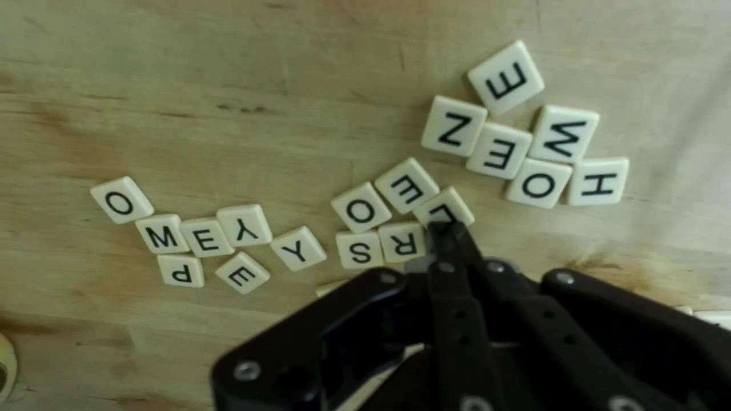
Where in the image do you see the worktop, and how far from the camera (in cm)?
(228,142), 15.9 cm

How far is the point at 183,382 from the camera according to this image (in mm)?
254

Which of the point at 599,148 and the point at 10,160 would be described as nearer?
the point at 599,148

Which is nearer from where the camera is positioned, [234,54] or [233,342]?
[234,54]

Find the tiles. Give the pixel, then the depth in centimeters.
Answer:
[361, 208], 16.7 centimeters

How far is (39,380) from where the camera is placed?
26.4 cm

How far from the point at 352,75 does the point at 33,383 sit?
28.9 centimetres

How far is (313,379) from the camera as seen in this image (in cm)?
8.6

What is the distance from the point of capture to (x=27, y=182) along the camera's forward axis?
6.96 inches

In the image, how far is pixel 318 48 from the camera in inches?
5.40

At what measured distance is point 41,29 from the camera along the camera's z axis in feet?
0.459

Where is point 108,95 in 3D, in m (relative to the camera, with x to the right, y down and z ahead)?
(-0.094, -0.041, 0.152)

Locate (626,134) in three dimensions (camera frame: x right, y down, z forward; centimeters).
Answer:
(9.0, -2.6, 14.7)

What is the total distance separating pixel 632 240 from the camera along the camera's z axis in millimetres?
172

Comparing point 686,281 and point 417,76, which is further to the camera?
point 686,281

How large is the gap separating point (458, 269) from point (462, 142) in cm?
4.7

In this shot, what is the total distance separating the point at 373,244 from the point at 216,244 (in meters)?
0.069

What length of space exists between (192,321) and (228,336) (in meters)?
0.020

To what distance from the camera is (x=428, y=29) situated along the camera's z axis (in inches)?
5.18
